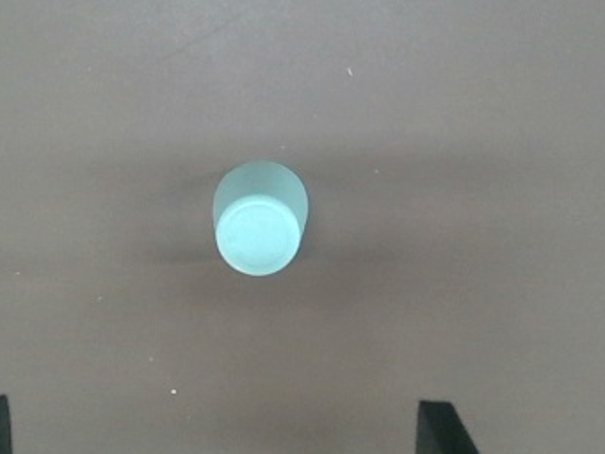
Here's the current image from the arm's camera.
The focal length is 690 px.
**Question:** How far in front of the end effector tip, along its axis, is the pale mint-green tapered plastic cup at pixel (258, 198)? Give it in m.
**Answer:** 0.29

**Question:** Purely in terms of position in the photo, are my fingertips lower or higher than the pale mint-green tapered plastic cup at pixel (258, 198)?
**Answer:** lower

